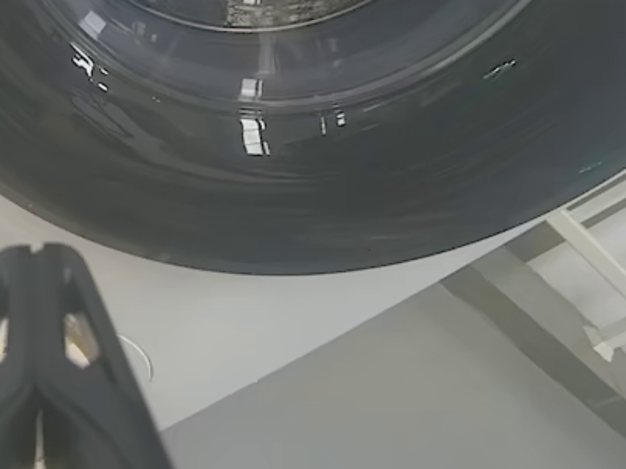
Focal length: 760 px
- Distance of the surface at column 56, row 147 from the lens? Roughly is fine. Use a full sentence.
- In camera coordinates, the surface at column 56, row 147 has a depth of 16 in.
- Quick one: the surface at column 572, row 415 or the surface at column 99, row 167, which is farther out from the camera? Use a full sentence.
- Out of the surface at column 99, row 167 and the surface at column 572, row 415, the one further from the camera is the surface at column 572, row 415.
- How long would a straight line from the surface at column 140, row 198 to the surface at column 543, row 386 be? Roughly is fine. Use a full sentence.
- The surface at column 140, row 198 and the surface at column 543, row 386 sit about 54 in from each other.
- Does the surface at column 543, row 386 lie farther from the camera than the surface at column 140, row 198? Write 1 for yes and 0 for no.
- 1
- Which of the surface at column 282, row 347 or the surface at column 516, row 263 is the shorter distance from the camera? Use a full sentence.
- Of the two, the surface at column 282, row 347 and the surface at column 516, row 263, the one nearest the camera is the surface at column 282, row 347.
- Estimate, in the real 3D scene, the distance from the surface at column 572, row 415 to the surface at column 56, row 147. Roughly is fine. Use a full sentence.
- The 3D distance between the surface at column 572, row 415 and the surface at column 56, row 147 comes to 58 in.
